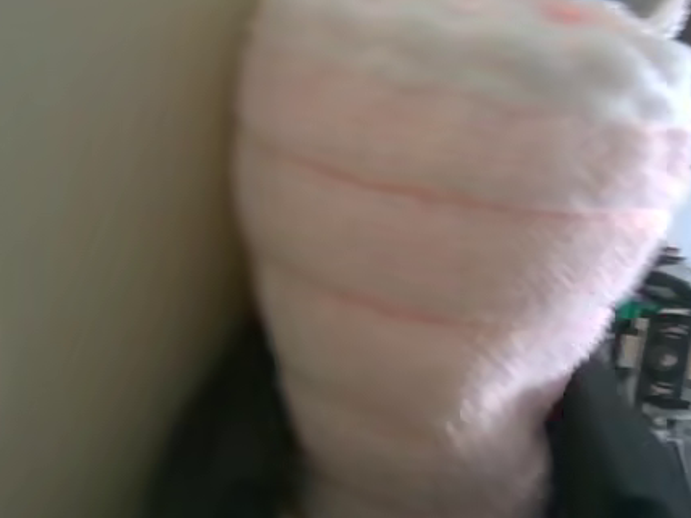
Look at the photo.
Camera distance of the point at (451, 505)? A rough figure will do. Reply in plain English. Seen from the camera, the point at (451, 505) lies at a depth of 0.09 metres.
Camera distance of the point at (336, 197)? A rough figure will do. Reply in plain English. Seen from the camera, the point at (336, 197) lies at a depth of 0.08 metres.
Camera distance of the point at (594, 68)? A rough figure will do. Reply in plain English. Seen from the camera, the point at (594, 68) lies at a depth of 0.07 metres.
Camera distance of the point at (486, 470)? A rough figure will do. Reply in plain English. Seen from the camera, the point at (486, 470) lies at a depth of 0.09 metres.
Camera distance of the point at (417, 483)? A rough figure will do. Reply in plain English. Seen from the camera, the point at (417, 483) lies at a depth of 0.09 metres.
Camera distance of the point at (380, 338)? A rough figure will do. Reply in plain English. Seen from the camera, the point at (380, 338) lies at a depth of 0.08 metres.
